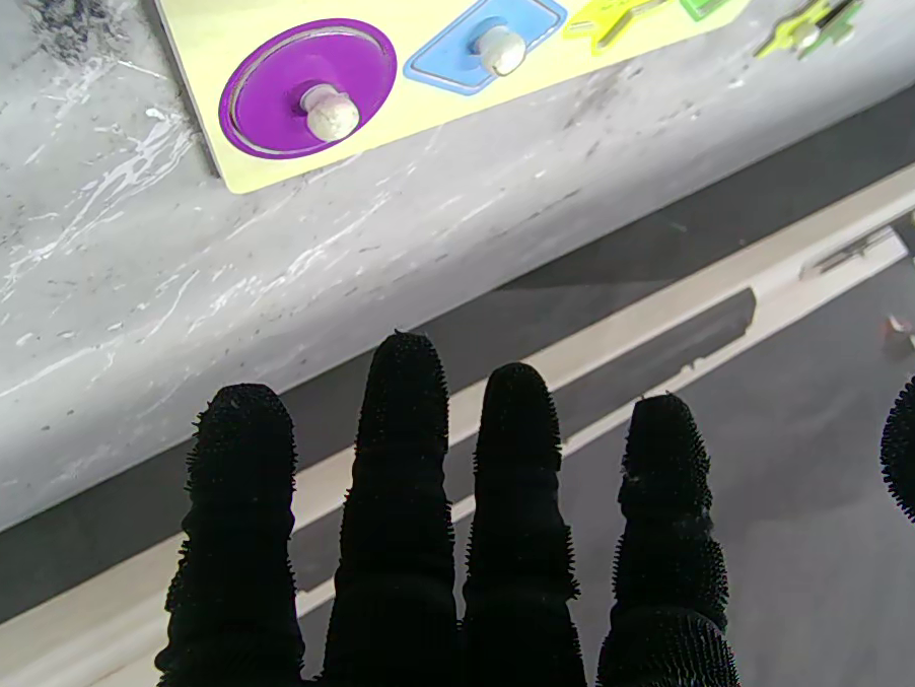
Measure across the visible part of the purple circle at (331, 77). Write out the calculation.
Physical span ≈ 4.9 cm
Edges: (223, 131), (392, 47)
Apparent span = √((392 − 223)² + (131 − 47)²) = 189 px
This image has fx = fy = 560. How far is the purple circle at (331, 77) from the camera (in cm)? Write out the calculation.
Distance from the camera = focal length × physical span / apparent span = 560 × 4.9 / 189 = 14.5 cm
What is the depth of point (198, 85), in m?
0.124
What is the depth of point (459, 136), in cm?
22.3
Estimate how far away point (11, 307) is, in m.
0.168
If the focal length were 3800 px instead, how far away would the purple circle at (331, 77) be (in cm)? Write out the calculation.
Distance from the camera = focal length × physical span / apparent span = 3800 × 4.9 / 189 = 98.5 cm
